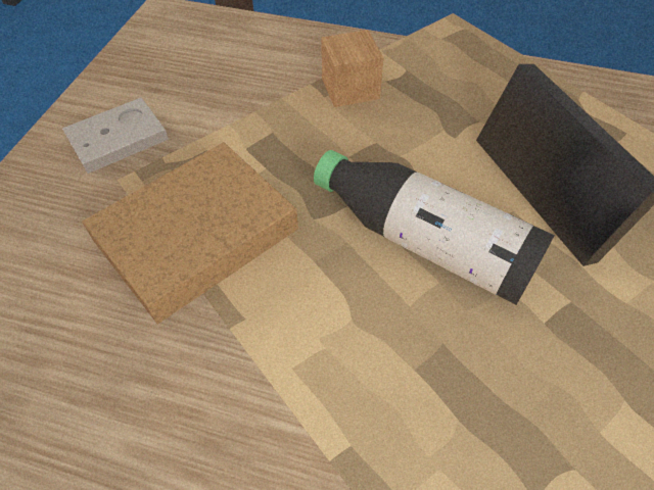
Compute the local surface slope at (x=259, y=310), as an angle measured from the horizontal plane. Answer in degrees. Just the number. 0
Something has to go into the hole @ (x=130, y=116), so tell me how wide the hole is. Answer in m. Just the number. 0.022
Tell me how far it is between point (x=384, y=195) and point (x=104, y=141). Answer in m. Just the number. 0.256
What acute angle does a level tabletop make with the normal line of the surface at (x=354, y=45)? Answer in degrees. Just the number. 90
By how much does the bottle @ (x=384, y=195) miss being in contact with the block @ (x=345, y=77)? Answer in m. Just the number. 0.093
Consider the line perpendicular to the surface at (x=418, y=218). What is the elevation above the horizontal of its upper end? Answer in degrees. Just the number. 44
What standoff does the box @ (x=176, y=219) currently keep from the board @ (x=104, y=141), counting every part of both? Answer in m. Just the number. 0.062
